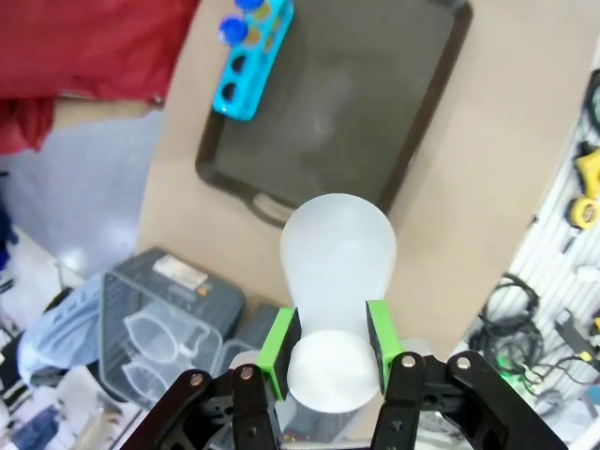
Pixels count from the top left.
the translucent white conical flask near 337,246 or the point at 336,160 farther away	The point at 336,160.
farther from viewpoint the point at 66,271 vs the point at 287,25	The point at 66,271.
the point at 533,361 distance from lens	59.4 centimeters.
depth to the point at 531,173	41.9 centimeters.
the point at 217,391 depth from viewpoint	10.2 centimeters.
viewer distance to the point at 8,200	190.5 centimeters.
